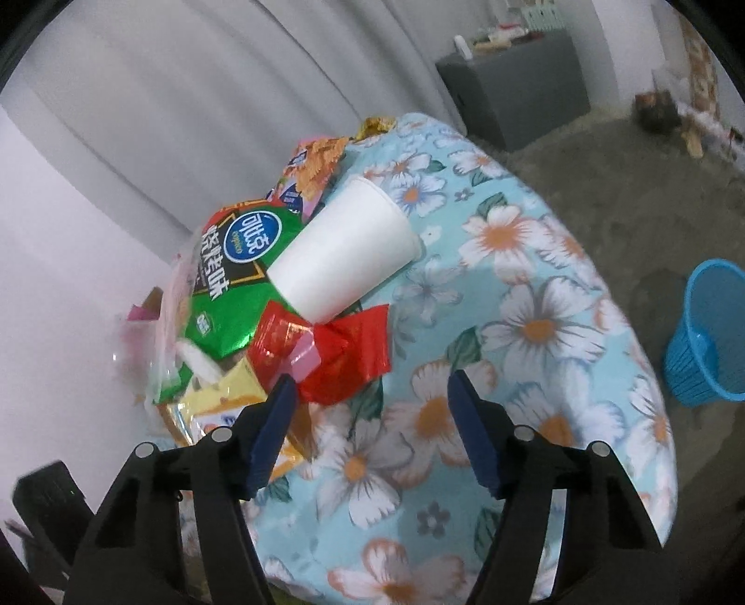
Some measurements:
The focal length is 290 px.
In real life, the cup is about 82 mm long.
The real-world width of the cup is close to 57 mm.
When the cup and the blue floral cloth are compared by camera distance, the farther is the cup.
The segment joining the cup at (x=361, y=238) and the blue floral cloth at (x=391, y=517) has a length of 151 mm.
